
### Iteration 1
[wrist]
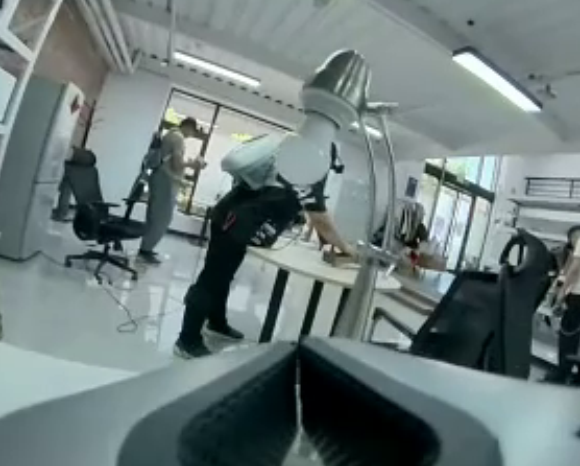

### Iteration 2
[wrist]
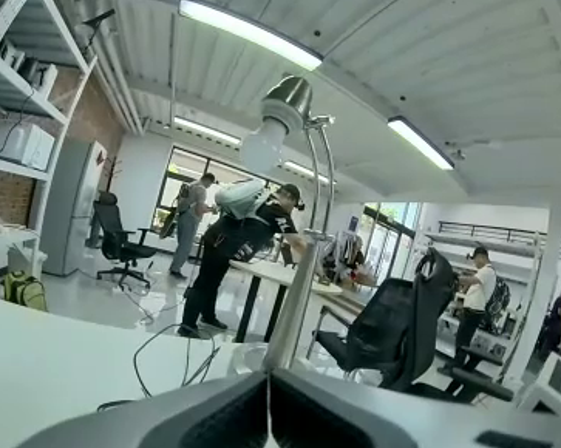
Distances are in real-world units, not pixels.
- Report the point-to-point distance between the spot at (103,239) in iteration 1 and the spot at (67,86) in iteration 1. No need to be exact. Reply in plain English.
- Approximately 1.3 meters.
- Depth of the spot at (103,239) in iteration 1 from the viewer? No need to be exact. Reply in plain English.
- 2.5 meters, roughly.
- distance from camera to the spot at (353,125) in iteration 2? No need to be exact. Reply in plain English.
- Its depth is about 3.3 meters.
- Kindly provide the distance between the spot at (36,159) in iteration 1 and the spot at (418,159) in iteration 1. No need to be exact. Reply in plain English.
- I get 4.6 meters.
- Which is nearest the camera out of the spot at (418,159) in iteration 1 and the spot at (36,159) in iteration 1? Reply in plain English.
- It's the spot at (36,159) in iteration 1.
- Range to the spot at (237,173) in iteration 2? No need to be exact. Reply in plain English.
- I'd say 4.8 meters.
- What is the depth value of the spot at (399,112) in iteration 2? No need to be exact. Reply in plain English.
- About 2.7 meters from the camera.
